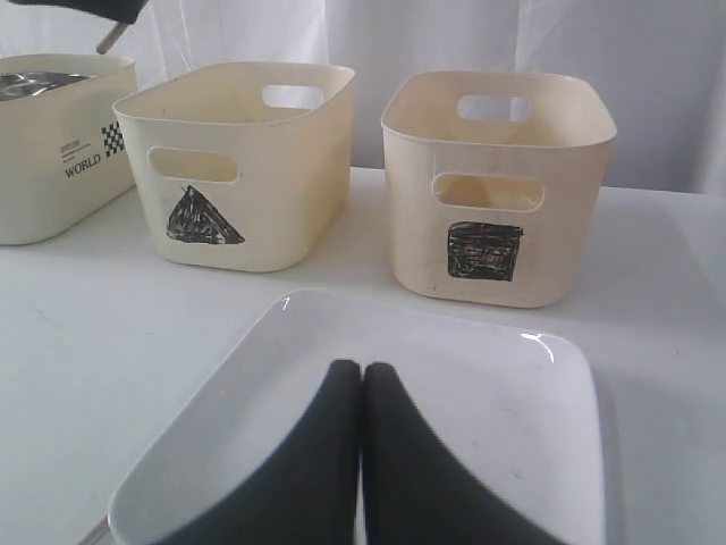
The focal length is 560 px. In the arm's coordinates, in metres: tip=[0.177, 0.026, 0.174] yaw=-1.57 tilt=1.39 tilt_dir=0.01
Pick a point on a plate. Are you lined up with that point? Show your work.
Plate: at (477, 387)
Where the gripper would land if lowered vertically: below the picture
Gap right in the picture ≈ 0.070 m
Gap up in the picture ≈ 0.186 m
Picture right, in the arm's axes = (cos(yaw), sin(yaw)) = (cos(-1.57), sin(-1.57)) = (0.001, -1.000)
Picture up, in the arm's axes = (-sin(yaw), cos(yaw)) = (1.000, 0.001)
Move = gap right × picture right + gap up × picture up = 0.070 × (0.001, -1.000) + 0.186 × (1.000, 0.001) = (0.186, -0.070) m
New position = tip + move = (0.177, 0.026) + (0.186, -0.070) = (0.363, -0.044) m
Length of the move = √(0.186² + (-0.070)²) = 0.199 m
Lined up (within 0.02 m)? 0.199 ≥ 0.02, so no
